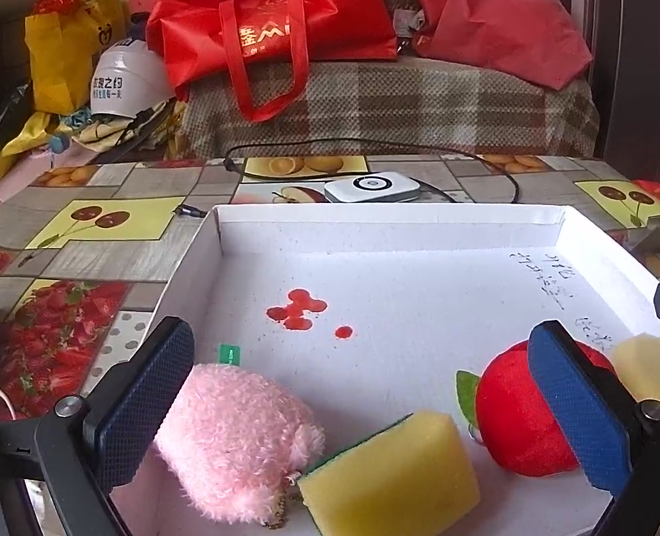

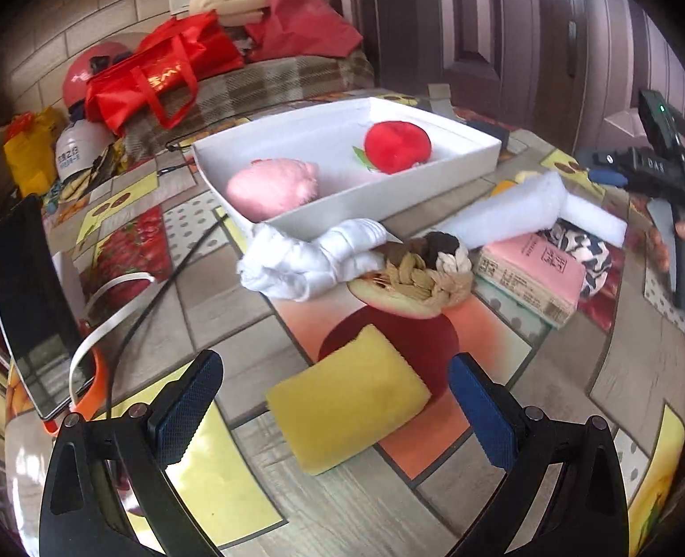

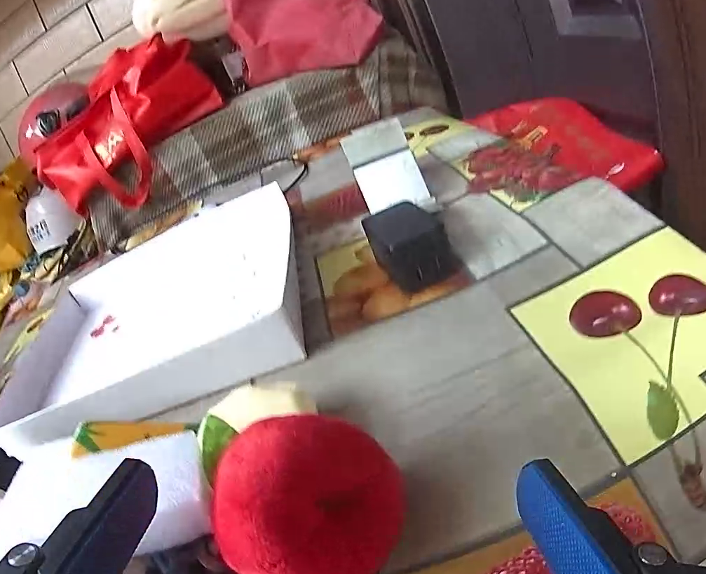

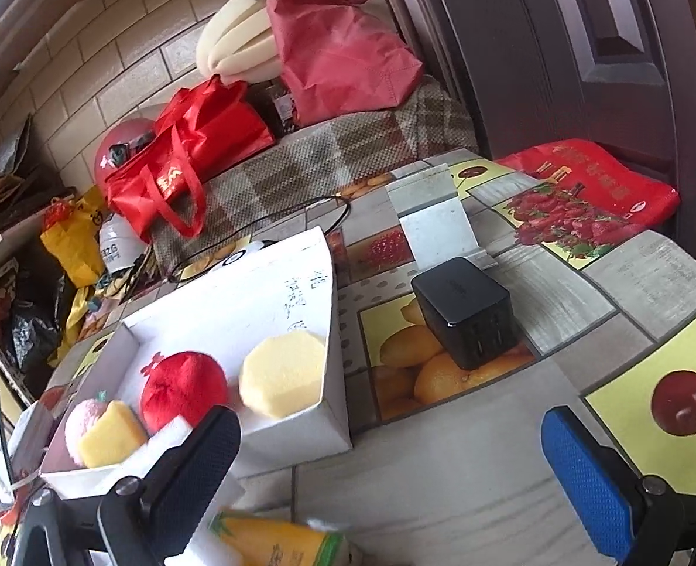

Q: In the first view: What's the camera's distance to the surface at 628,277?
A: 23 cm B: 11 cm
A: A
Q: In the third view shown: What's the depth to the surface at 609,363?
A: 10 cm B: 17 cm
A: B
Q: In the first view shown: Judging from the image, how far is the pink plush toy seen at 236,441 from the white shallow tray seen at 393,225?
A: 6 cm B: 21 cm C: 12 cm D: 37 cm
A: B
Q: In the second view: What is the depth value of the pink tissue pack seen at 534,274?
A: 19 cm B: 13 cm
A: B
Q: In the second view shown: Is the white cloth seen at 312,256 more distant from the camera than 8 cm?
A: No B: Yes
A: B
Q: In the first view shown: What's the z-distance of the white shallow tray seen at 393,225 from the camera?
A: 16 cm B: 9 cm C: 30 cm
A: C
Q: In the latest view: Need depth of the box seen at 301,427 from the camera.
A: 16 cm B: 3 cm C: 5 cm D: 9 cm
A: A
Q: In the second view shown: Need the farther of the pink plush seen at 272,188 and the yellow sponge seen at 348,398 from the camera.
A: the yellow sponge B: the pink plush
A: B
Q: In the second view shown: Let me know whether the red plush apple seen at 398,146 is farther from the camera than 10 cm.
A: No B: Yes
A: B
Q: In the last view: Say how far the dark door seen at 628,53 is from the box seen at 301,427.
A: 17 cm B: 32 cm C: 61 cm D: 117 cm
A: C
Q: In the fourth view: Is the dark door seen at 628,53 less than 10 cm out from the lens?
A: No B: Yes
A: A
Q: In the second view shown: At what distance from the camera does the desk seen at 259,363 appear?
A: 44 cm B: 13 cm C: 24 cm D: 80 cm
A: B
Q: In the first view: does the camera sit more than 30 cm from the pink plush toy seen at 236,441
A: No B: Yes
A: A
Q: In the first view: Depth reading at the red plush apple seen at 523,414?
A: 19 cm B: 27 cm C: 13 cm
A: C
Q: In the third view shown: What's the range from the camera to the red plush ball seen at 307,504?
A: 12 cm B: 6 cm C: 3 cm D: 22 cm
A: A
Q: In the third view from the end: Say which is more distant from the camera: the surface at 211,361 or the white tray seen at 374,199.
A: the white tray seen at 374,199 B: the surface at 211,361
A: A
